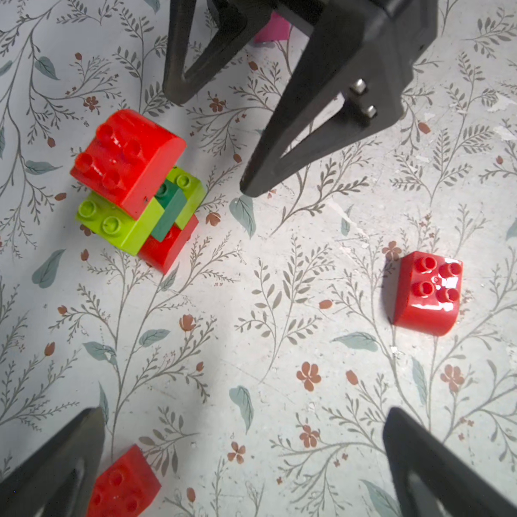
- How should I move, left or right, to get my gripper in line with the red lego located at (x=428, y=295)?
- right
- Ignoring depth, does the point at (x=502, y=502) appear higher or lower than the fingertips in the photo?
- lower
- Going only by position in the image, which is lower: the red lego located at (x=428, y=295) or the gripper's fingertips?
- the gripper's fingertips
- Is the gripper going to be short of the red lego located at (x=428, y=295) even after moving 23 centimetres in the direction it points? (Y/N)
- N
